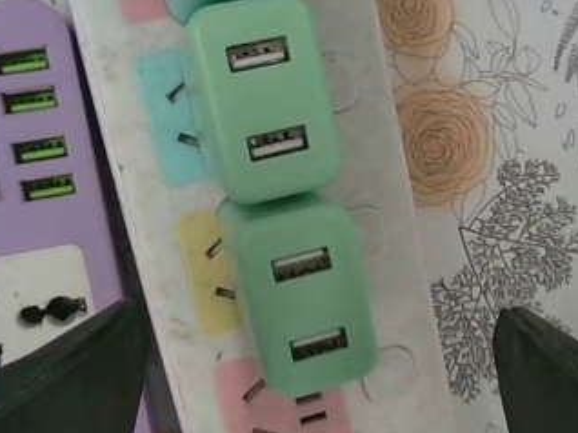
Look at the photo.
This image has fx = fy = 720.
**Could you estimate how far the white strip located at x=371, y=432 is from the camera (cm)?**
about 20.6cm

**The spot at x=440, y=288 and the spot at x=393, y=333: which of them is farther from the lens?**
the spot at x=440, y=288

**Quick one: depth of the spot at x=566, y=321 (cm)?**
about 24.8cm

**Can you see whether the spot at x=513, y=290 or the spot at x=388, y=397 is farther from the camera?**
the spot at x=513, y=290

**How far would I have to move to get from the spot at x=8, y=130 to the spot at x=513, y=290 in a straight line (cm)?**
about 16.6cm

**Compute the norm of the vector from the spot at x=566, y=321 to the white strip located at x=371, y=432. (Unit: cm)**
about 8.9cm

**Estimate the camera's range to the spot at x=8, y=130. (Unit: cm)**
about 17.9cm

